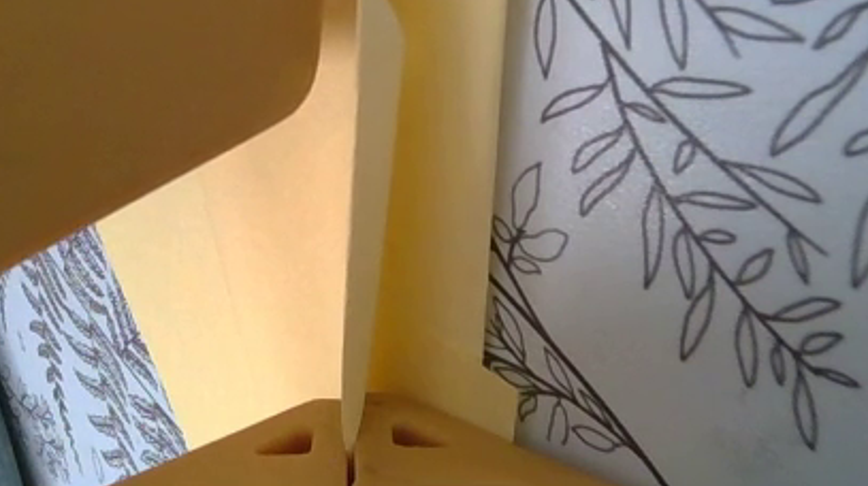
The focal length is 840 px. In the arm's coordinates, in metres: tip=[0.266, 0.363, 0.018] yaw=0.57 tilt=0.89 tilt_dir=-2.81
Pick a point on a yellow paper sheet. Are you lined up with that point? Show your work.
Yellow paper sheet: at (382, 137)
Going straight down, the gripper lands at: (374, 427)
Gap right in the picture: about 0.007 m
Gap up in the picture: about 0.037 m
Picture right, in the arm's axes = (cos(yaw), sin(yaw)) = (cos(0.57), sin(0.57)) = (0.842, 0.540)
Picture up, in the arm's axes = (-sin(yaw), cos(yaw)) = (-0.540, 0.842)
Move = gap right * picture right + gap up * picture up = 0.007 * (0.842, 0.540) + 0.037 * (-0.540, 0.842) = (-0.014, 0.035) m
New position = tip + move = (0.266, 0.363) + (-0.014, 0.035) = (0.252, 0.398) m
Distance to move = sqrt((-0.014)^2 + 0.035^2) = 0.038 m
Lined up (within 0.02 m)? 0.038 >= 0.02, so no
